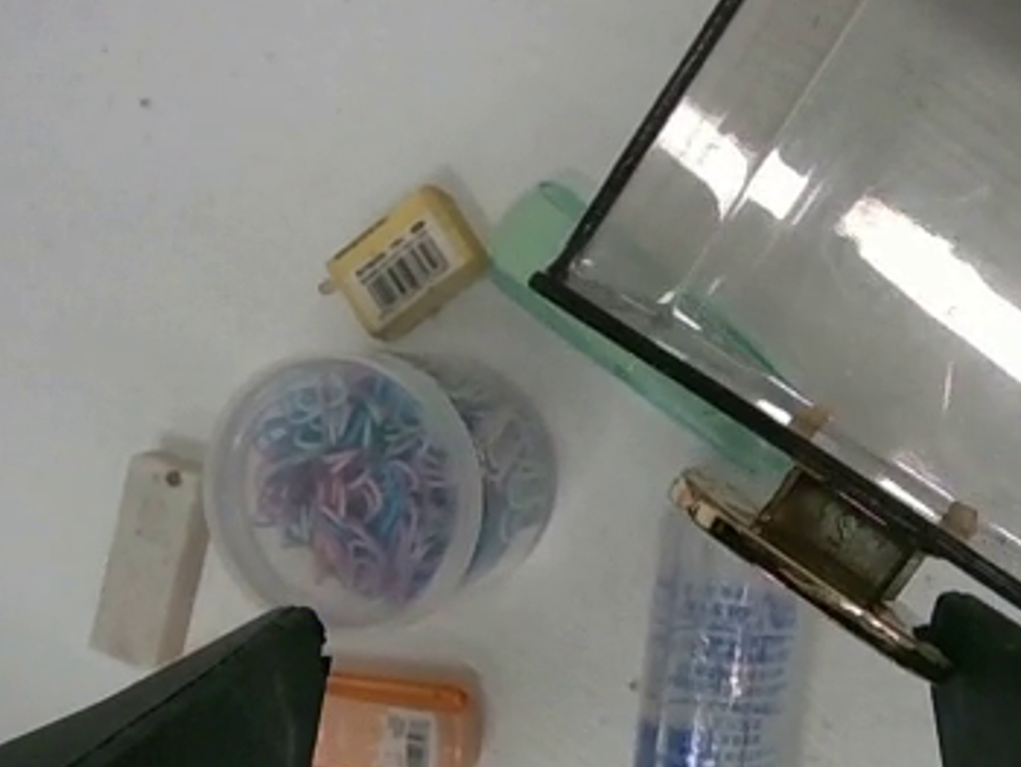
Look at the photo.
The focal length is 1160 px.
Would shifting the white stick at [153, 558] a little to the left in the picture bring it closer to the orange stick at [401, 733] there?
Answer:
No
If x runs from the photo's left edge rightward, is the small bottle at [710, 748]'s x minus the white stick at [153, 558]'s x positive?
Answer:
Yes
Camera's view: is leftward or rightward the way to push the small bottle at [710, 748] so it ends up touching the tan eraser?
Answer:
Leftward
